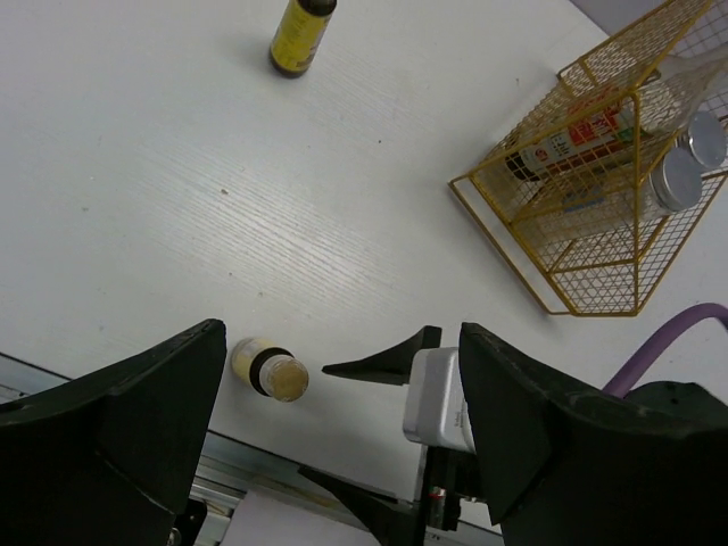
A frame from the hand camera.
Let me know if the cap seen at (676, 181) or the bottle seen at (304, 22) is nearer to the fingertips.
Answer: bottle
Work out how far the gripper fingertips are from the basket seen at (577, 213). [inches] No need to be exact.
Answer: 16
